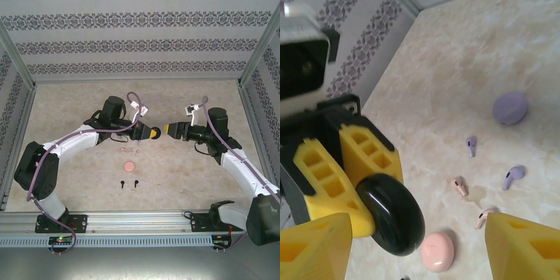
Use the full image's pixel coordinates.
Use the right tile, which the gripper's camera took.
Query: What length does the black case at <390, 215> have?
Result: Looks like 4.7 cm.
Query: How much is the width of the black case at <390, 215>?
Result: 2.5 cm
